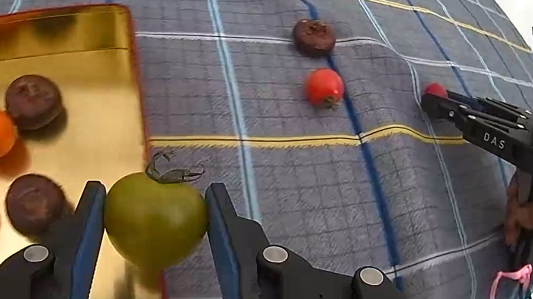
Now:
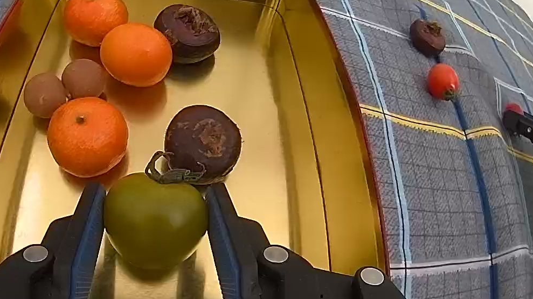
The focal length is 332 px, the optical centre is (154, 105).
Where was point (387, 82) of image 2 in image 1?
[252, 102]
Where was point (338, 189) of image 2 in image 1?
hidden
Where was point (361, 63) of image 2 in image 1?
[220, 88]
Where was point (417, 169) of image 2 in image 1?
[282, 193]
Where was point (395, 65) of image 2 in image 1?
[267, 80]
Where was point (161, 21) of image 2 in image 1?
[8, 96]
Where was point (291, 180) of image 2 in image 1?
hidden
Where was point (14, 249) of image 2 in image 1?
out of view
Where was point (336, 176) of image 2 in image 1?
hidden
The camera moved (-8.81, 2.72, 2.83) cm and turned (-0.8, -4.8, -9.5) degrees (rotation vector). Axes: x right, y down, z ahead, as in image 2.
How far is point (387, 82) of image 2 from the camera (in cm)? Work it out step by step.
In image 1: (252, 102)
Lens distortion: too large to triangulate
Depth by eye ~ 21.5 cm
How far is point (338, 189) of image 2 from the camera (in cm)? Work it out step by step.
In image 1: hidden, so can't triangulate
Depth by eye ~ 14.4 cm
